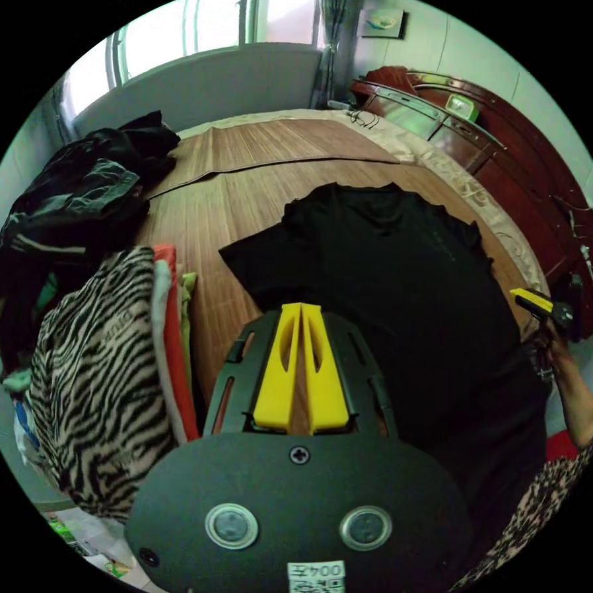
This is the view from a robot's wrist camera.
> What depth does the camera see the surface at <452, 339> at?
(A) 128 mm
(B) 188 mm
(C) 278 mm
C
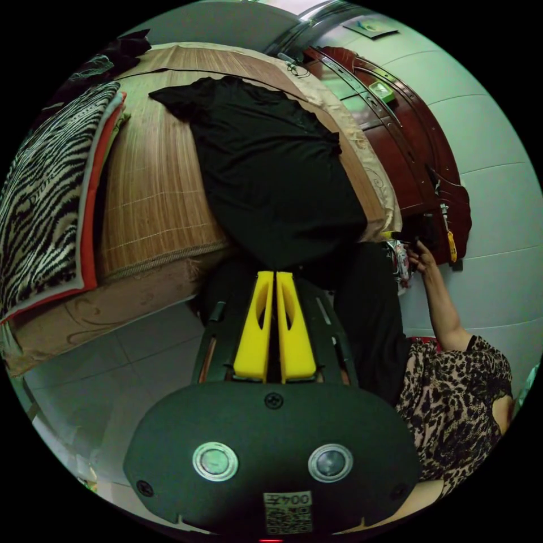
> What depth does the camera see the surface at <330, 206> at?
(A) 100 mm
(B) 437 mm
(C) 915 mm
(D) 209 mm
B
